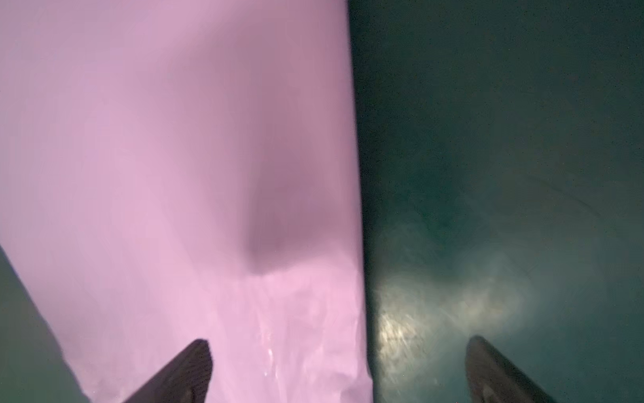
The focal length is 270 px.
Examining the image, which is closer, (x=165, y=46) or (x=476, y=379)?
(x=476, y=379)

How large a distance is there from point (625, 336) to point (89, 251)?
0.963 feet

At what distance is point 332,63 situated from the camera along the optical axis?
12.5 cm

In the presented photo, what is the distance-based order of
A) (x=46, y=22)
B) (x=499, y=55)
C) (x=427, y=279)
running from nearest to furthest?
(x=499, y=55) < (x=427, y=279) < (x=46, y=22)

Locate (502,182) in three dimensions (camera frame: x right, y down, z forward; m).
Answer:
(0.081, -0.008, 0.115)

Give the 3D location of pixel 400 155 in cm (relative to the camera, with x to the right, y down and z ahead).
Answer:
(3.8, -2.0, 12.4)

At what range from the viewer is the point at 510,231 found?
4.62 inches

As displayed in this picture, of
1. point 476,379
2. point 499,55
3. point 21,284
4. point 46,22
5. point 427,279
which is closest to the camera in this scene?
point 476,379

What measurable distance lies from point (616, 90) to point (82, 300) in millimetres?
309

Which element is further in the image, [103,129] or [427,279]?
[103,129]

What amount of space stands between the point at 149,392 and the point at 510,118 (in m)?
0.154

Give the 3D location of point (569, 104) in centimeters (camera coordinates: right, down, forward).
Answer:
(10.1, -3.7, 10.3)

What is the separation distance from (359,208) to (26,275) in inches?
9.60

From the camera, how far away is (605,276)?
110 mm

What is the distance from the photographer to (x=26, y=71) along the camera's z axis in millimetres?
166

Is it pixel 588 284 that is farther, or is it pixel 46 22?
pixel 46 22

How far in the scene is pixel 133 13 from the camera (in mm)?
141

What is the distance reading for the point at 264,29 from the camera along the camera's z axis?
12.9 centimetres

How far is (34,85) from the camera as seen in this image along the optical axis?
0.544ft

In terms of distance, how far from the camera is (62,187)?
175 mm

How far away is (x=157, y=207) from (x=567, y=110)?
0.203m

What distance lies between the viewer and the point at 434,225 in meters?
0.126

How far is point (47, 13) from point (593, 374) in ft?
1.085
